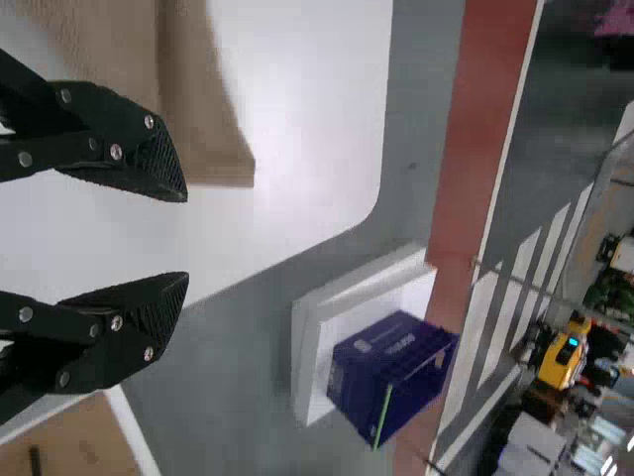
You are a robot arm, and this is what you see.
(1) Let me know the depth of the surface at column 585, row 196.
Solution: 5.31 meters or so.
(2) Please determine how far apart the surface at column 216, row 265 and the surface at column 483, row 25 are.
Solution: The distance is about 2.18 meters.
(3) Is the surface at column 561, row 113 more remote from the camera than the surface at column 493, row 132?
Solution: yes
